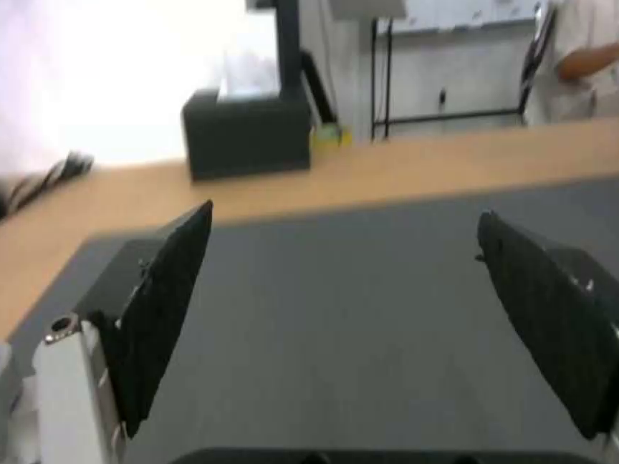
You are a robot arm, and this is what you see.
the point at x=168, y=71 camera distance: 629 millimeters
the black tissue box at x=248, y=133 distance from viewpoint: 555 millimeters
shallower of the point at x=83, y=326 and the point at x=364, y=37: The point at x=83, y=326
camera depth of the point at x=156, y=346: 92 millimeters
depth order the point at x=217, y=340 vs the point at x=266, y=197 - farther: The point at x=266, y=197
